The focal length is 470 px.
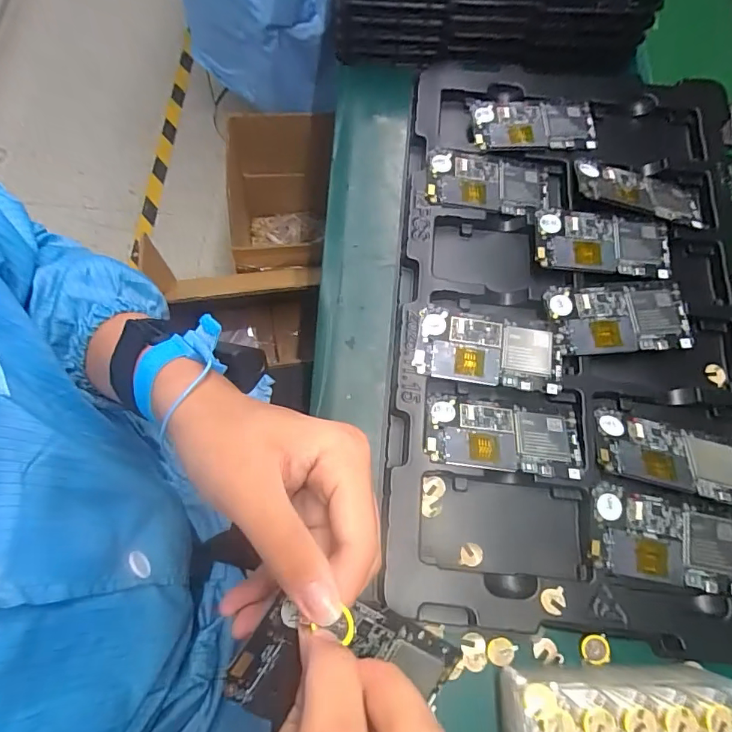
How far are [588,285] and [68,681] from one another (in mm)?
480

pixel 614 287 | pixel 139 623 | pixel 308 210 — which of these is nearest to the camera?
pixel 139 623

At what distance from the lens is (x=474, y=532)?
37.2 centimetres

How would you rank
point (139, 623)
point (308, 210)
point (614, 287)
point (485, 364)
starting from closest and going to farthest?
1. point (139, 623)
2. point (485, 364)
3. point (614, 287)
4. point (308, 210)

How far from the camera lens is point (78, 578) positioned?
9.52 inches

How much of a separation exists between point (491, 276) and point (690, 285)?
180 mm

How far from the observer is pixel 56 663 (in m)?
0.22

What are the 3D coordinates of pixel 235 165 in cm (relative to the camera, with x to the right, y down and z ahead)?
(-32.9, -49.3, 118.1)

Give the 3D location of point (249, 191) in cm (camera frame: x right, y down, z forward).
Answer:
(-30.7, -44.9, 123.5)

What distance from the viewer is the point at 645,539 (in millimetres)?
361

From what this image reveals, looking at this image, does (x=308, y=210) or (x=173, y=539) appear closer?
(x=173, y=539)

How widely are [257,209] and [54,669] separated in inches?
47.51

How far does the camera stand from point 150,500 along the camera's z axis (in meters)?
0.33

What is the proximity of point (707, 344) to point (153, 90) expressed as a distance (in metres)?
1.66

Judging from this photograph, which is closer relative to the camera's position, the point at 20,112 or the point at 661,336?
the point at 661,336

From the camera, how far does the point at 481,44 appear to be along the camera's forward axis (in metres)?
0.54

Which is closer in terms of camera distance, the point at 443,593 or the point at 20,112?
the point at 443,593

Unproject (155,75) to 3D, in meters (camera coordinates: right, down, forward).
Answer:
(-0.663, -0.898, 1.489)

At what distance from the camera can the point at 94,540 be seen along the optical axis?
0.26 meters

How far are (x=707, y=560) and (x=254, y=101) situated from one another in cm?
131.2

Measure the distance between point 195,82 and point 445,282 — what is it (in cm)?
135.4

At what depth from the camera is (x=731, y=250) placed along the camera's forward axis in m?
0.47

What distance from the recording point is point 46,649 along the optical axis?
217 mm
